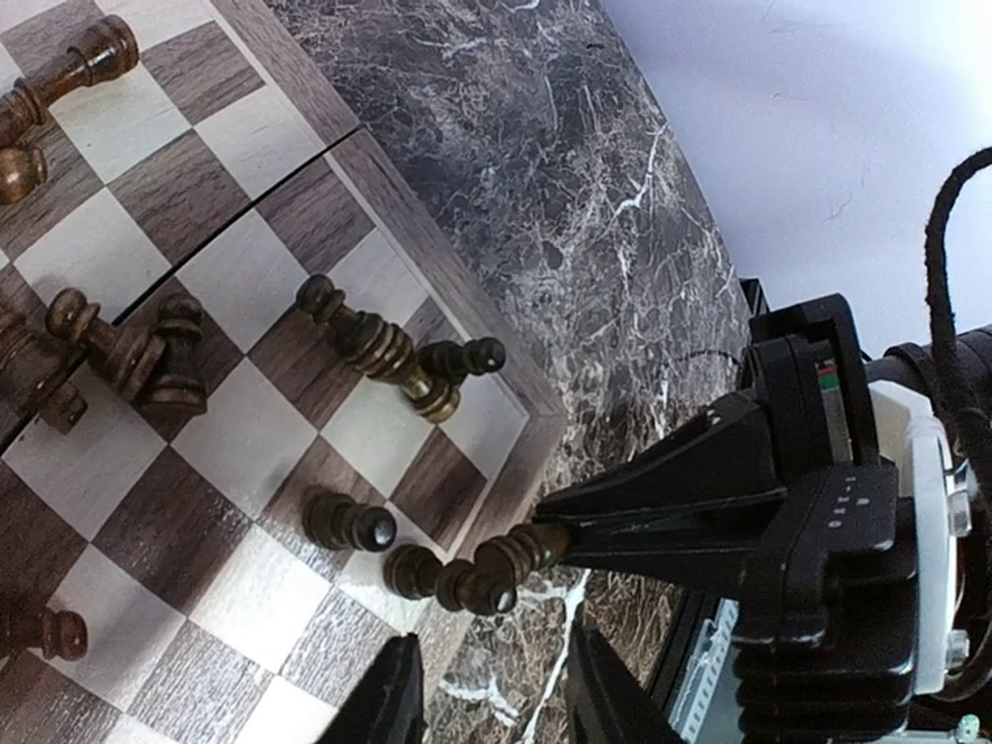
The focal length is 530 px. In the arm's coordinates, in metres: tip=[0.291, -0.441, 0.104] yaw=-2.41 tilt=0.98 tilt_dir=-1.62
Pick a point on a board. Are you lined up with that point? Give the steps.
Board: pixel (236, 631)
Spot straight below the gripper: (332, 604)
Gap right in the image ≈ -0.029 m
Gap up in the image ≈ -0.005 m
Image right, in the arm's axes = (cos(yaw), sin(yaw)) = (cos(-2.41), sin(-2.41)) = (-0.744, -0.668)
Image up, in the arm's axes = (-sin(yaw), cos(yaw)) = (0.668, -0.744)
Move = gap right × image right + gap up × image up = -0.029 × (-0.744, -0.668) + (-0.005) × (0.668, -0.744) = (0.018, 0.023) m
Goal = tip + move = (0.291, -0.441) + (0.018, 0.023) = (0.309, -0.418) m
Distance to move = √(0.018² + 0.023²) = 0.029 m
Lined up (within 0.02 m)? 0.029 ≥ 0.02, so no
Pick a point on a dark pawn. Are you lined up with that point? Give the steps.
Dark pawn: pixel (177, 388)
Spot straight below the gripper: (332, 604)
Gap right in the image ≈ -0.049 m
Gap up in the image ≈ 0.053 m
Image right, in the arm's axes = (cos(yaw), sin(yaw)) = (cos(-2.41), sin(-2.41)) = (-0.744, -0.668)
Image up, in the arm's axes = (-sin(yaw), cos(yaw)) = (0.668, -0.744)
Move = gap right × image right + gap up × image up = -0.049 × (-0.744, -0.668) + 0.053 × (0.668, -0.744) = (0.072, -0.007) m
Goal = tip + move = (0.291, -0.441) + (0.072, -0.007) = (0.363, -0.448) m
Distance to move = √(0.072² + (-0.007)²) = 0.072 m
Lined up (within 0.02 m)? 0.072 ≥ 0.02, so no
